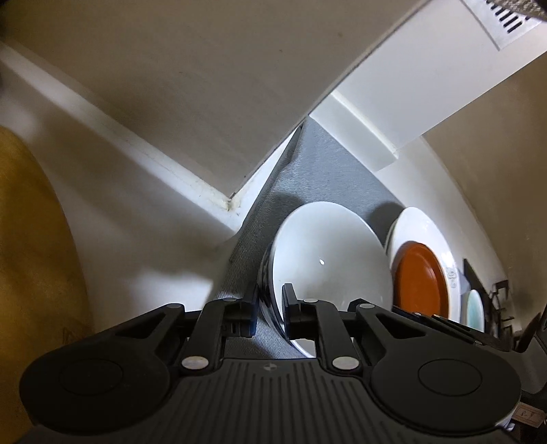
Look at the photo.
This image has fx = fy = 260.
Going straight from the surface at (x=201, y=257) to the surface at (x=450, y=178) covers 50 centimetres.
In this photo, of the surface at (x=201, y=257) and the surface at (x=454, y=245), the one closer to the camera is the surface at (x=201, y=257).
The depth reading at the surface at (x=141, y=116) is 11 centimetres.
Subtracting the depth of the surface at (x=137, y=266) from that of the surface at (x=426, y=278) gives 14 centimetres.
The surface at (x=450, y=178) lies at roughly 42 centimetres from the camera.
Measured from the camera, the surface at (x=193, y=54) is 8 centimetres away.
